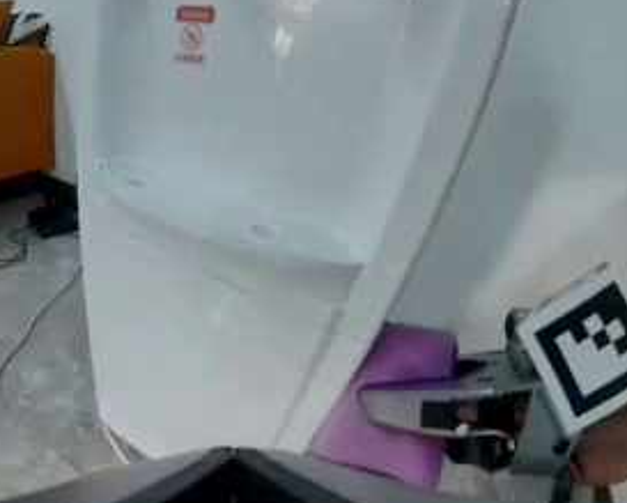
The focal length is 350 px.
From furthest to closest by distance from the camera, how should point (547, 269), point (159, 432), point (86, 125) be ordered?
point (547, 269), point (159, 432), point (86, 125)

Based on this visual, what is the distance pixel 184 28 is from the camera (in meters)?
0.230

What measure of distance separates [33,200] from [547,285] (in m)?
1.584

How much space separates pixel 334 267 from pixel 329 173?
6.8cm

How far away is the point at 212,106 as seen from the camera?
249 mm

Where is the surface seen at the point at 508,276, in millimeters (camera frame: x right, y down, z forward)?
(420, 48, 723)

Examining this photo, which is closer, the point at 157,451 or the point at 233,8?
the point at 233,8

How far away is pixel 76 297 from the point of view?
0.699 meters

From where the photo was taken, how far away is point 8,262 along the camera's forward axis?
0.709 meters

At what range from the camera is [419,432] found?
21.8cm

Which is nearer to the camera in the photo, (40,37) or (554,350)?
(554,350)

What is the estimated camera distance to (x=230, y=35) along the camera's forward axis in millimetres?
226

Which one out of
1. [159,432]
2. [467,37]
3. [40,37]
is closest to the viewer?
[467,37]

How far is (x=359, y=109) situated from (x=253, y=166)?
0.088m

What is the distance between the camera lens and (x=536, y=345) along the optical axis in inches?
6.74

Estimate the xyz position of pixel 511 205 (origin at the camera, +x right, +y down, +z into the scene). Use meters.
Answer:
(0.395, -0.094, 0.674)

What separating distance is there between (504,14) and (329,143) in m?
0.128

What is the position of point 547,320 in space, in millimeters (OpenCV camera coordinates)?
(126, 34, 173)

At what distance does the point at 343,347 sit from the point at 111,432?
46.4cm

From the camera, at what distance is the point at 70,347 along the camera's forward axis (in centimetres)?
57.6

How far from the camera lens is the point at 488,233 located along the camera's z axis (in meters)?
0.706

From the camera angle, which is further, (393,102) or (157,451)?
(157,451)

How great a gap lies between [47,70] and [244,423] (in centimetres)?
118.4
